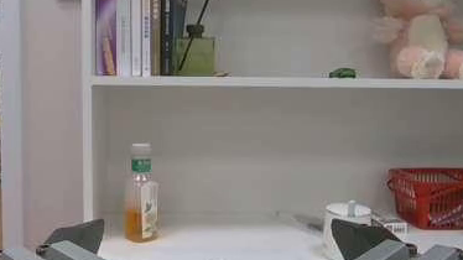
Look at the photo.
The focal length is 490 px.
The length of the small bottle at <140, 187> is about 202 millimeters.
